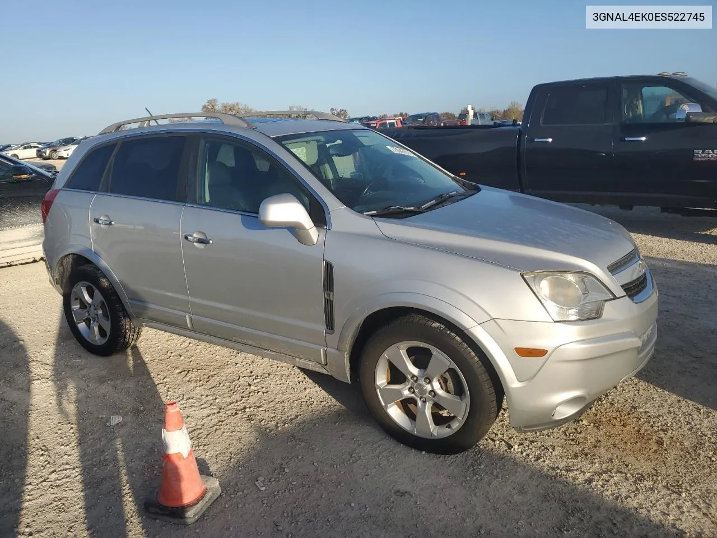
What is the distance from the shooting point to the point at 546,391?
106 inches

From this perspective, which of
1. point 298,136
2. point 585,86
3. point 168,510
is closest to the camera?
point 168,510

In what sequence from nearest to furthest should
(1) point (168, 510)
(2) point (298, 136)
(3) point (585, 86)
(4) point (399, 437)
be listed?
1. (1) point (168, 510)
2. (4) point (399, 437)
3. (2) point (298, 136)
4. (3) point (585, 86)

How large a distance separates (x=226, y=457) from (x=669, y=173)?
6108 mm

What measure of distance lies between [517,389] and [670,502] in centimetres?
84

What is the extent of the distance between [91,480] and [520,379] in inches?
88.8

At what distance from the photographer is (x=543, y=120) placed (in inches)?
298

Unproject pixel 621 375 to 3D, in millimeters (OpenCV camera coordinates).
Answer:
(1306, 530, 2826)

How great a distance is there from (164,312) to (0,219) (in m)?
4.05

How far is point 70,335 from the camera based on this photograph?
498 centimetres

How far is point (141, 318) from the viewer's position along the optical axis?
13.8 feet

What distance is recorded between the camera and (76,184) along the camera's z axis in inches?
177

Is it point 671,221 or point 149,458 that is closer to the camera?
point 149,458

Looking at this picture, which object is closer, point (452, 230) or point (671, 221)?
point (452, 230)

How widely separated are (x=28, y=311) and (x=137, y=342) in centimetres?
170

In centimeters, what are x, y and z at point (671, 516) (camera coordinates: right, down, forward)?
(138, 109, 250)

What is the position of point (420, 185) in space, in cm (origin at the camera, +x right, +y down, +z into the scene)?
(41, -56, 381)

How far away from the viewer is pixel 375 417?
321 cm

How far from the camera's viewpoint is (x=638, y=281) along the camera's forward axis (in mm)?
3041

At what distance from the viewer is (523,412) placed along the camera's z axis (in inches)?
108

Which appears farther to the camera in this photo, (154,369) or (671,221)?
(671,221)

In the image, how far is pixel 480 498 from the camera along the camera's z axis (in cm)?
270

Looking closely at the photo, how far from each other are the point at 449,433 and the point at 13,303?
5091mm
